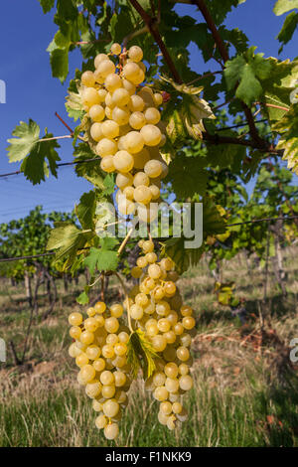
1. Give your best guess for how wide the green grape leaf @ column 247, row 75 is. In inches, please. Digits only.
2.3
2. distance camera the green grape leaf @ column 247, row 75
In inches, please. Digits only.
18.0
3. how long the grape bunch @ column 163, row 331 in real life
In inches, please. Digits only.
7.7
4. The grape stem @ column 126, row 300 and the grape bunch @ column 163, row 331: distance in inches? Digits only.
2.1
